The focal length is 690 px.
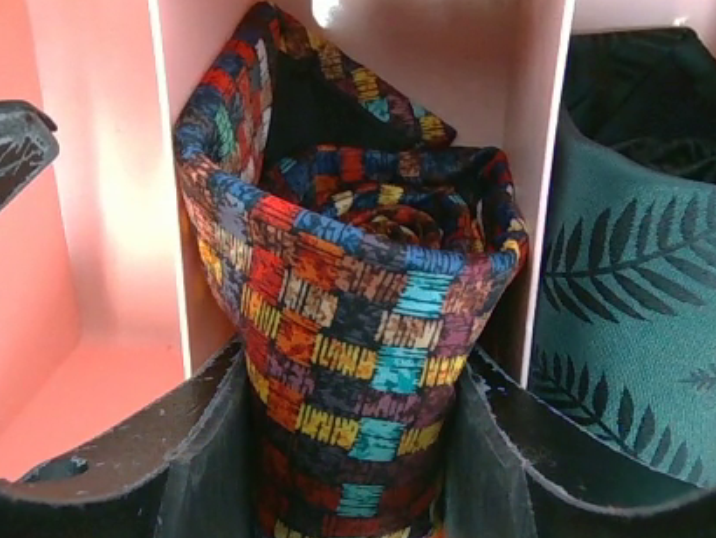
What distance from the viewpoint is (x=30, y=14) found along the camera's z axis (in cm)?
16.7

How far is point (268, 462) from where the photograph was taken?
77mm

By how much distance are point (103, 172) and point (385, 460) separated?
122 millimetres

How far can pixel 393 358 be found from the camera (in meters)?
0.10

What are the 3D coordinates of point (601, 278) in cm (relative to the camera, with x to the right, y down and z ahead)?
(3.8, 0.1, 10.5)

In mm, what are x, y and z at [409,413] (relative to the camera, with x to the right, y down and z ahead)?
(7, 21, 99)

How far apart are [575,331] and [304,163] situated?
0.213 feet

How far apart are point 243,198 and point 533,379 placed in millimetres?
61

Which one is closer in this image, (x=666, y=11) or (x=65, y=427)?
(x=666, y=11)

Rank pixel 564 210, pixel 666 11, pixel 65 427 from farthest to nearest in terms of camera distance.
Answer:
pixel 65 427 > pixel 666 11 > pixel 564 210

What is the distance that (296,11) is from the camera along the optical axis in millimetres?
160

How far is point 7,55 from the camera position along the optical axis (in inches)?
6.33

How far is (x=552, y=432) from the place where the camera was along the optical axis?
87mm

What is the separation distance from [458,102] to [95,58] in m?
0.09

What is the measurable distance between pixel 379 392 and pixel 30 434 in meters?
0.12

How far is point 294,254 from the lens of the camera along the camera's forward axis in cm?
9.1

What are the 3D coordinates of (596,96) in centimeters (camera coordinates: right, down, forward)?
(5.3, -3.9, 15.0)

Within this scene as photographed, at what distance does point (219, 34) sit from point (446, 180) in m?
0.06

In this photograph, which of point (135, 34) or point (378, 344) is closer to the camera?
point (378, 344)

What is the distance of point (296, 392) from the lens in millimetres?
100

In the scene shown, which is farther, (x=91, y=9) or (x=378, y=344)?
(x=91, y=9)

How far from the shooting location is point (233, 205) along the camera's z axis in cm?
9.3

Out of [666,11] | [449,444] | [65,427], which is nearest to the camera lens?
[449,444]
